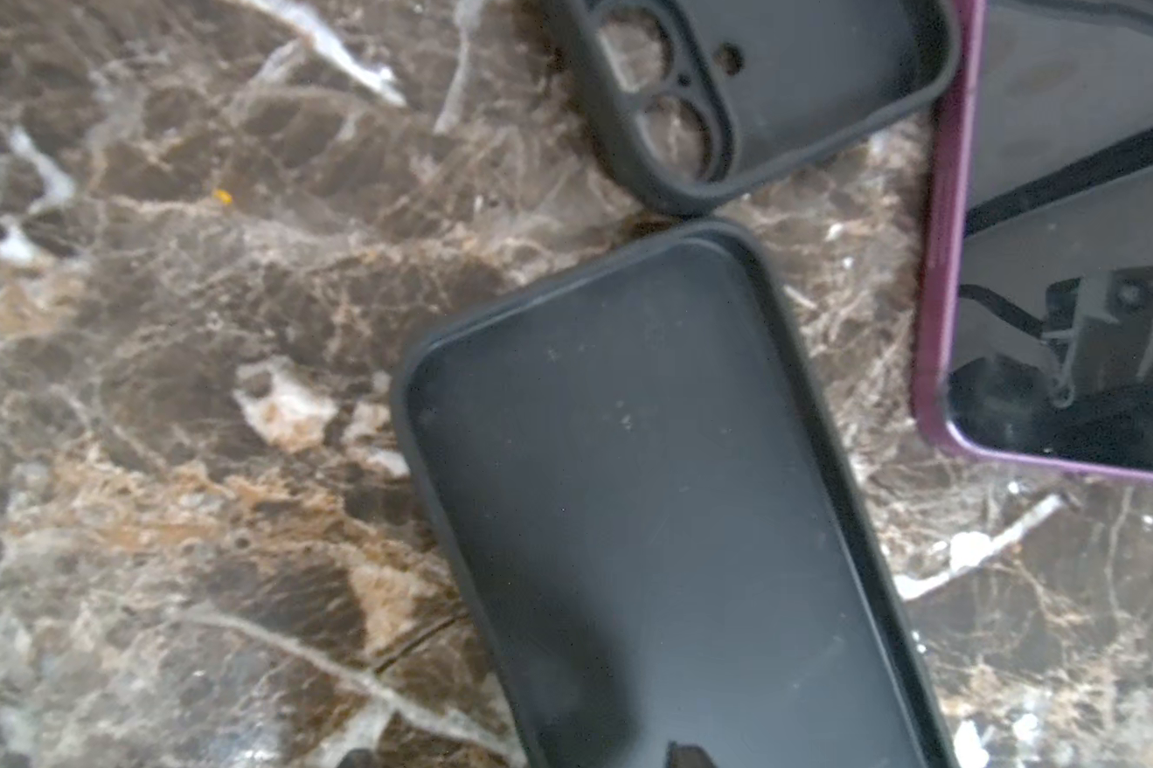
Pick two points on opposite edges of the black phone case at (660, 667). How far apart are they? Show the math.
Physical span ~ 7.6 cm
Edge pixels: (517, 723), (889, 579)
Span in pixels = sqrt((889 - 517)**2 + (723 - 579)**2) = 399 px
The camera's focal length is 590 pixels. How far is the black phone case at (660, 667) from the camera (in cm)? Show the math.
Depth = focal length * physical span / span in pixels = 590 * 7.6 / 399 = 11.2 cm
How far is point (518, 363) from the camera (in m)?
0.107
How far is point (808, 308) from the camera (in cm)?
11.8
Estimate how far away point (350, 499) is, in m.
0.104
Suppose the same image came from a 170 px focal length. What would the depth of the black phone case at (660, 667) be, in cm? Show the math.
Depth = focal length * physical span / span in pixels = 170 * 7.6 / 399 = 3.2 cm
